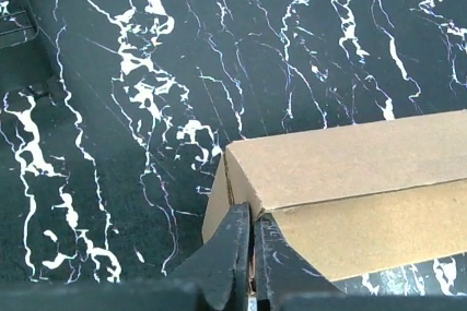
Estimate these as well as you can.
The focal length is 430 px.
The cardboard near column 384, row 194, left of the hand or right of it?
right
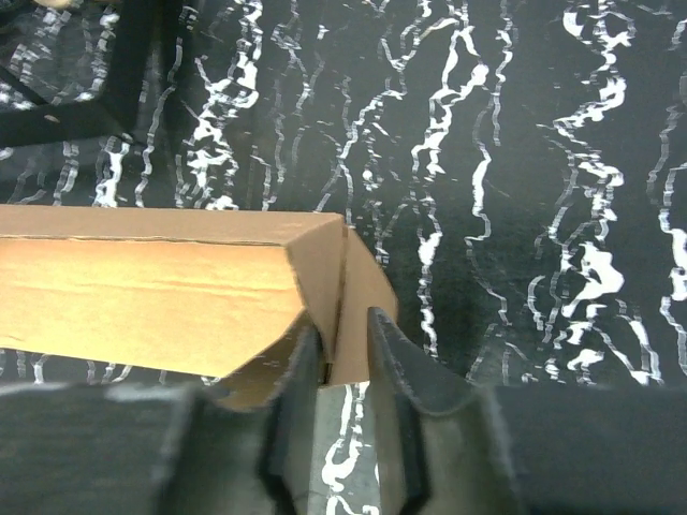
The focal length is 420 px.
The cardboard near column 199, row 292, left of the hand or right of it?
left
